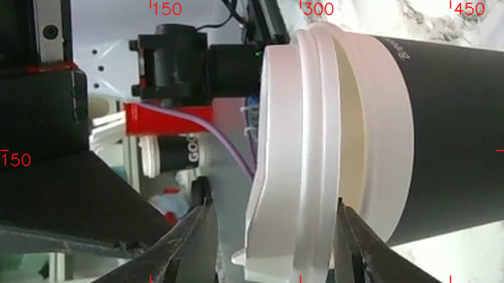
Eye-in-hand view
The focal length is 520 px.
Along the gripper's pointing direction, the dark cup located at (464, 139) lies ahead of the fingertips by 2.8 centimeters.
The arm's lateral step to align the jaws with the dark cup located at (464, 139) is 6.0 centimeters to the right.
